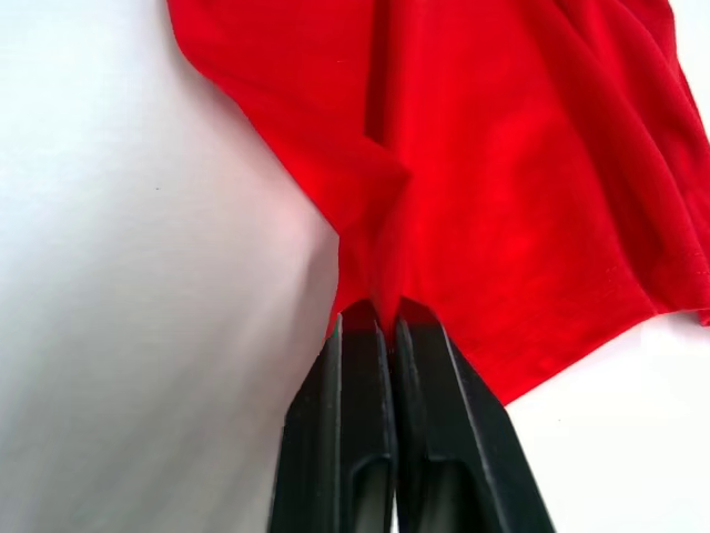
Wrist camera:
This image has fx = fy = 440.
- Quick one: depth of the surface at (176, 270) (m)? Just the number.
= 0.100
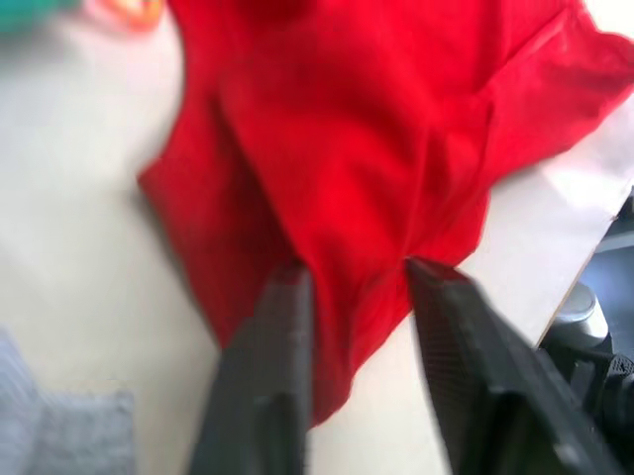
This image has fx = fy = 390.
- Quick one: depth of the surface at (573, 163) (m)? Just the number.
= 0.262
